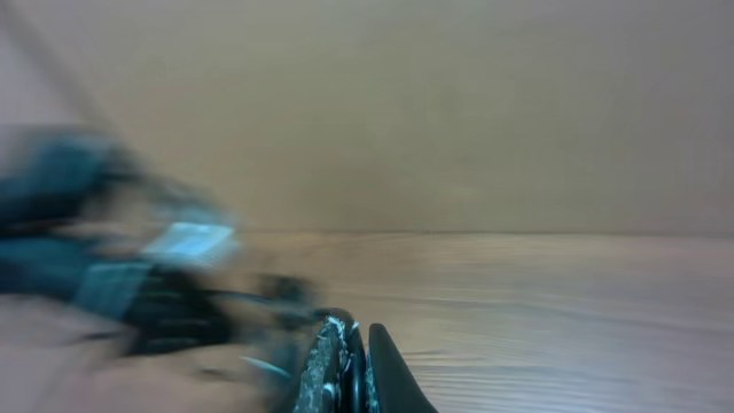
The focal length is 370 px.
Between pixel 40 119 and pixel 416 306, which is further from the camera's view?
pixel 40 119

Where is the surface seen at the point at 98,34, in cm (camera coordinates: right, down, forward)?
(-50.7, -32.4, 70.3)

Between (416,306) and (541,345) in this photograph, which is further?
(416,306)

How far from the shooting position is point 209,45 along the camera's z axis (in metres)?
0.640

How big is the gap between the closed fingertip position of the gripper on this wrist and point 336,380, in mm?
30

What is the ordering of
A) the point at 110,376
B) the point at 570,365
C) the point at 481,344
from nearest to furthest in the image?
the point at 570,365 < the point at 481,344 < the point at 110,376

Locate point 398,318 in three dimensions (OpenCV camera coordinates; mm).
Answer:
(63, 207, 678)

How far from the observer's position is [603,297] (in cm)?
58.4

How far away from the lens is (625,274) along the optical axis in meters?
0.599

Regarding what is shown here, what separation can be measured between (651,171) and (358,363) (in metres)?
0.654

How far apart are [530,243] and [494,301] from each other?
5.53 inches

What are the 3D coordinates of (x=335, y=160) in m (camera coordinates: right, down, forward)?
(-0.056, -0.089, 0.743)

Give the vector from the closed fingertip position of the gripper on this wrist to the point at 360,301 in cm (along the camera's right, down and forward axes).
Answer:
(-0.6, 15.5, 63.9)

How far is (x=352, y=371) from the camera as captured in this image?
0.071 meters

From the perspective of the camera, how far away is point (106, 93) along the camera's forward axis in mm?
816

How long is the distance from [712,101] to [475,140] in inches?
11.68

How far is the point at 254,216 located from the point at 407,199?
0.436 m

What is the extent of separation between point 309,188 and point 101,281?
0.553 meters

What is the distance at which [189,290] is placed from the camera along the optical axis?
30.8 cm

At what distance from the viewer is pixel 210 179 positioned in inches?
36.26

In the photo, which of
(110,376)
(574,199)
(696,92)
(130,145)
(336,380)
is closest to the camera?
(336,380)

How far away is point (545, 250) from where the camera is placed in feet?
2.230

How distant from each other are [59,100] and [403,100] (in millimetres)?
827

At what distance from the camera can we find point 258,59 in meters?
0.630

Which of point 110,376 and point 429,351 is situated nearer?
point 429,351

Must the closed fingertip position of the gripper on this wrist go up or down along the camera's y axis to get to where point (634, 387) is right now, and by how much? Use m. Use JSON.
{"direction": "down", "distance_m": 0.207}

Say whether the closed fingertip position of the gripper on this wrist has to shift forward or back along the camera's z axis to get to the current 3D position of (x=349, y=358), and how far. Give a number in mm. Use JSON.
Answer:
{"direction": "back", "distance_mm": 20}
